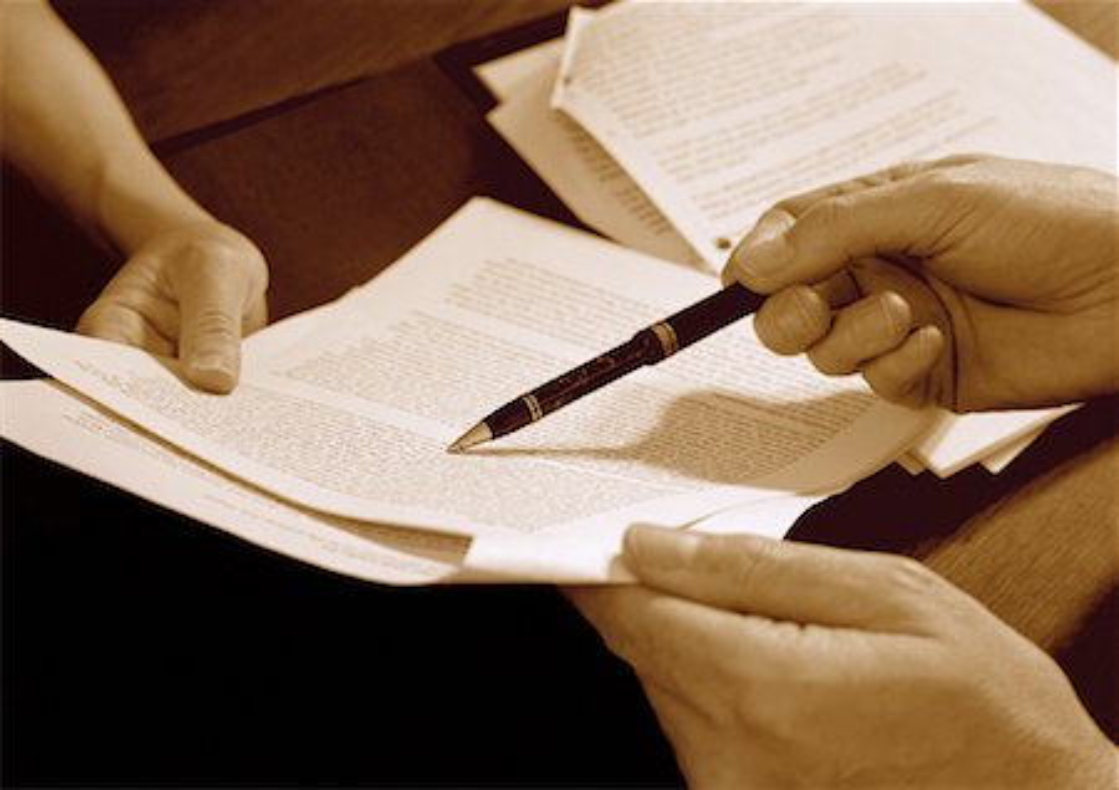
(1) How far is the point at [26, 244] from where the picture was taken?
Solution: ~0.616 m
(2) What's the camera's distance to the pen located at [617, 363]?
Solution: ~0.519 m
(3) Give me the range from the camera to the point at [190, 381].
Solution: ~0.514 m
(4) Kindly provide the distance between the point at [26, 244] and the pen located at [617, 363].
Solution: ~0.231 m
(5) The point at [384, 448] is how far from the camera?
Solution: ~0.493 m
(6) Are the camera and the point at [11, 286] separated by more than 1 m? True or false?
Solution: false
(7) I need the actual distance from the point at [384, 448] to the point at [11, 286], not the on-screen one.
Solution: ~0.179 m
